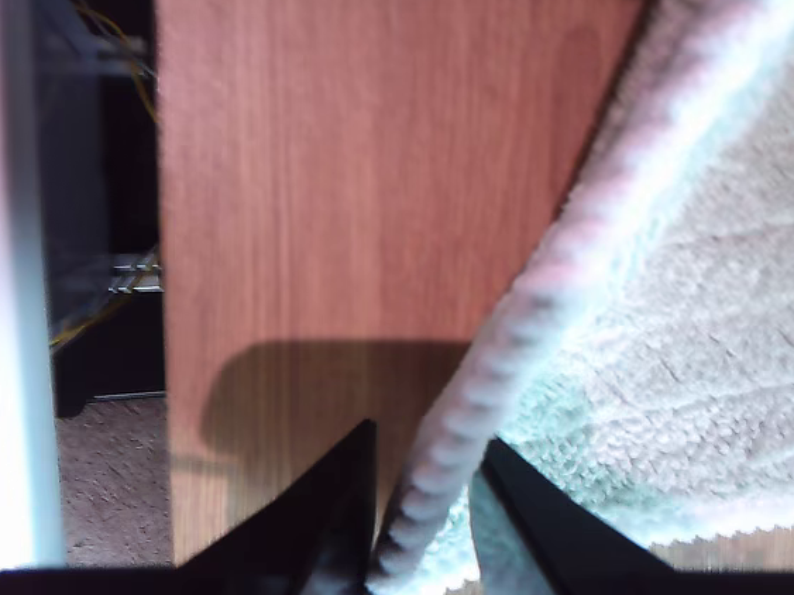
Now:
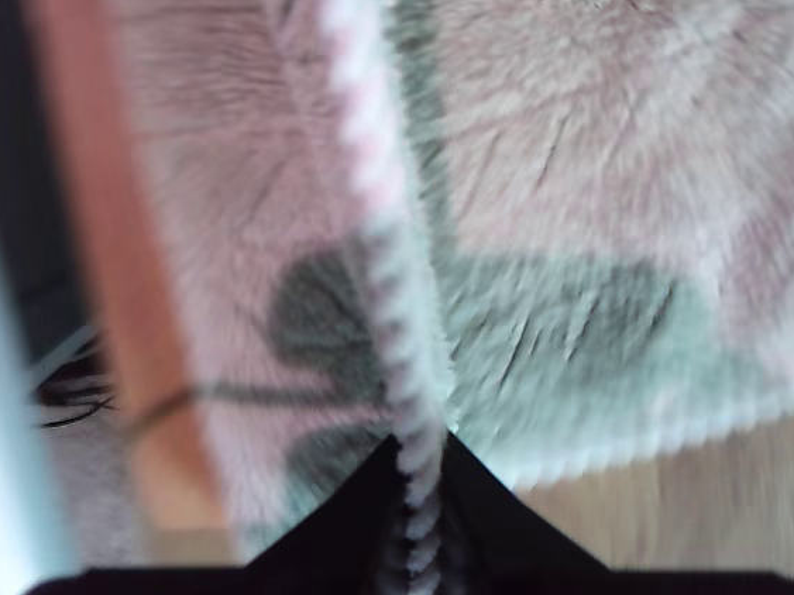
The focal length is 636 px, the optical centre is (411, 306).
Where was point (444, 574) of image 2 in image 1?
on the gripper
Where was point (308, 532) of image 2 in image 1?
on the gripper
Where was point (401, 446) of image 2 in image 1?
on the gripper
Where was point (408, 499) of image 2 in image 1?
on the gripper
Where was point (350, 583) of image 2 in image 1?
on the gripper
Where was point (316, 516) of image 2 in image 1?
on the gripper
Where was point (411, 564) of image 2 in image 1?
on the gripper
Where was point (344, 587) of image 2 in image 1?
on the gripper
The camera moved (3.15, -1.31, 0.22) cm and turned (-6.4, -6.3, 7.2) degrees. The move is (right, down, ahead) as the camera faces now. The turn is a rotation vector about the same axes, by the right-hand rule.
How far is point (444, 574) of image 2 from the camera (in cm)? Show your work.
Same point in image 1: it moves with the camera, so can't triangulate
Depth ~ 10.3 cm
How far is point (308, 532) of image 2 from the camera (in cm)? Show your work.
Same point in image 1: it moves with the camera, so can't triangulate
Depth ~ 8.7 cm
